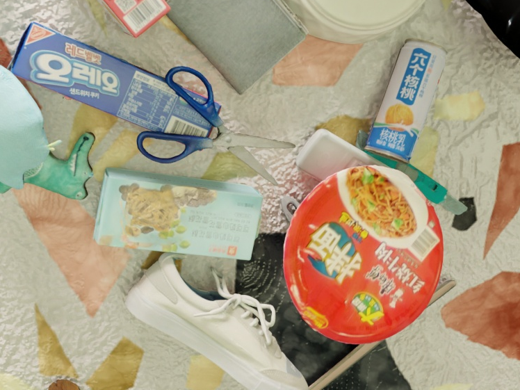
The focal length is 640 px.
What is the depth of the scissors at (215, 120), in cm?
64.4
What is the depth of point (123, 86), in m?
0.62
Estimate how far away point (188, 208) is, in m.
0.66
